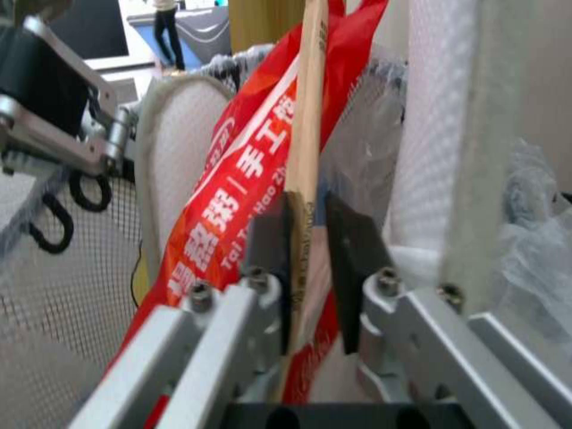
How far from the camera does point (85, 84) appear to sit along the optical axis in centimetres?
18.6

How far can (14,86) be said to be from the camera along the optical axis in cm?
14.9

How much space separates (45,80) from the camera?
0.518ft

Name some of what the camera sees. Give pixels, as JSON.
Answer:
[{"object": "red wrapper", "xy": [238, 178]}, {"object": "wooden stick", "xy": [310, 108]}]

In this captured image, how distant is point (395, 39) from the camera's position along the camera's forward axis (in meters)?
1.068

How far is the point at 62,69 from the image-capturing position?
0.167 metres

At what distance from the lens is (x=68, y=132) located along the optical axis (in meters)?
0.176

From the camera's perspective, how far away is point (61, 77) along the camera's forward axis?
0.167 metres
